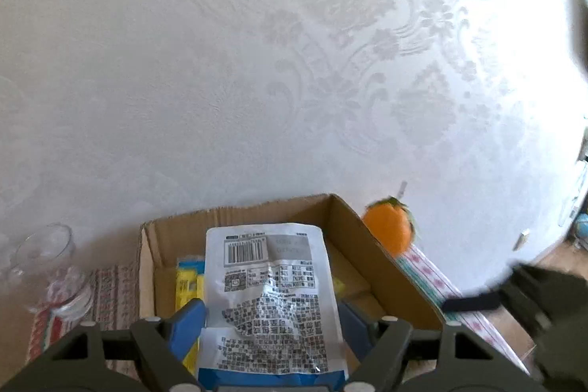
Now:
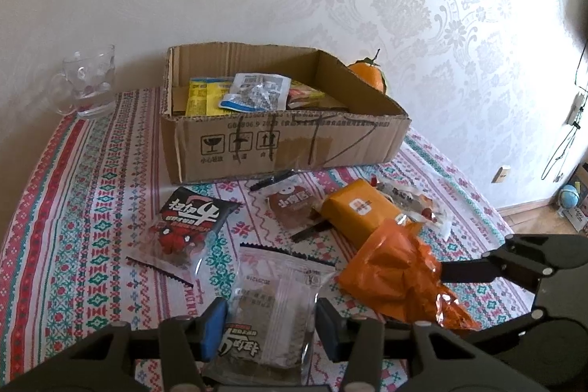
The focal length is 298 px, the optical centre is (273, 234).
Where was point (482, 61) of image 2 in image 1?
[506, 139]
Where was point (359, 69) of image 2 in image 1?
[382, 216]
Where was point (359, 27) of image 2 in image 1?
[377, 147]
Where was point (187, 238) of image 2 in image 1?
out of view
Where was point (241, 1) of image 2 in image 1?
[225, 144]
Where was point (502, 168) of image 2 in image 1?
[522, 234]
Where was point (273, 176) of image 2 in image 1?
out of view
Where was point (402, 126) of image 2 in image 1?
hidden
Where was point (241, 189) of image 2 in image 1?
out of view
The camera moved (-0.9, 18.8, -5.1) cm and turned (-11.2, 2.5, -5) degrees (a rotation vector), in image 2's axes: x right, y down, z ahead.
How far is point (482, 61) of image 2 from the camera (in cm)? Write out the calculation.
Same point in image 1: (506, 139)
Lens distortion: too large to triangulate
Depth: about 54.1 cm
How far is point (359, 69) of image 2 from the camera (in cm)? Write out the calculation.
Same point in image 1: (382, 216)
Lens distortion: too large to triangulate
Depth: about 42.6 cm
